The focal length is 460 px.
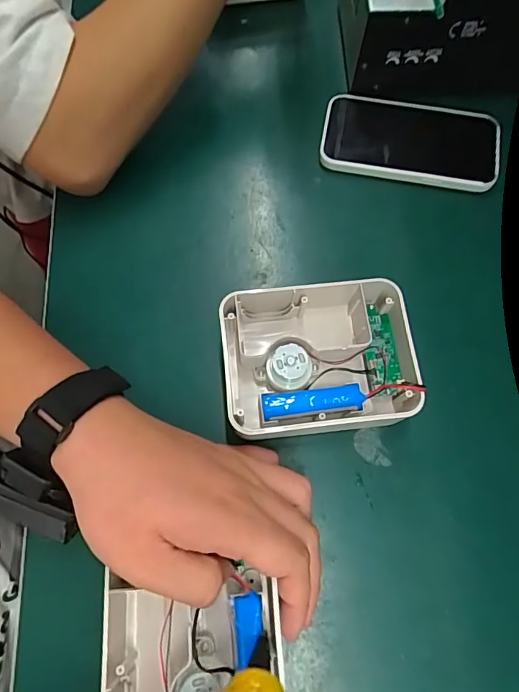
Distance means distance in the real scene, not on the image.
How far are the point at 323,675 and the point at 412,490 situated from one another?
12.7cm

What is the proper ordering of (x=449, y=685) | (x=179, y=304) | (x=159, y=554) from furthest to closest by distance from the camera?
(x=179, y=304), (x=449, y=685), (x=159, y=554)

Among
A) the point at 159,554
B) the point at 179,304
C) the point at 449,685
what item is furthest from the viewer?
the point at 179,304

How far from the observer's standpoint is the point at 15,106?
30.5 centimetres

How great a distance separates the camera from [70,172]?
0.350 m

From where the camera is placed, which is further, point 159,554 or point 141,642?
point 141,642

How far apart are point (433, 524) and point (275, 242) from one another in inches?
9.42

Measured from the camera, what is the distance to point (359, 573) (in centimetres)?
30.5

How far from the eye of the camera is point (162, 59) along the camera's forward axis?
320mm

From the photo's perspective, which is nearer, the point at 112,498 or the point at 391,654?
the point at 112,498

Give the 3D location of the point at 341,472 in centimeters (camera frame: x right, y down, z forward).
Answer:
(5.7, 8.9, 32.4)

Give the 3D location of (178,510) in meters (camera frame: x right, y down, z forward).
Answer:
(-0.041, 0.083, 0.236)

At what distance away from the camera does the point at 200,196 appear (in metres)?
0.390

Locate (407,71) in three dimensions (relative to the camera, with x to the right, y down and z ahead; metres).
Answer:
(0.126, -0.233, 0.395)

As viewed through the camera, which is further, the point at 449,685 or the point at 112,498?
the point at 449,685

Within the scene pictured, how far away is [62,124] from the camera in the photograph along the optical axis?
1.047 ft

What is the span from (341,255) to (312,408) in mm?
145

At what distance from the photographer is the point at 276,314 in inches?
13.69

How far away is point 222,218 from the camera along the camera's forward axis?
15.08 inches

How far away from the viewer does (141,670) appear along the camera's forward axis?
0.281 metres

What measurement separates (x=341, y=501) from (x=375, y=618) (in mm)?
73

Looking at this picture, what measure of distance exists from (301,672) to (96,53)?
1.385 feet

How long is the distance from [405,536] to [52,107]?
0.371m
